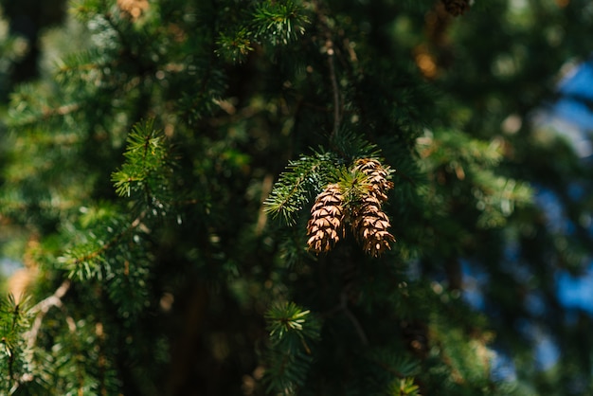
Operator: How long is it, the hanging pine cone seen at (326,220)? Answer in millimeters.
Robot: 57
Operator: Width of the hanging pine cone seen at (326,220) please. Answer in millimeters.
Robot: 26
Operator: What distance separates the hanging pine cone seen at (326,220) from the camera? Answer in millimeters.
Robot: 704
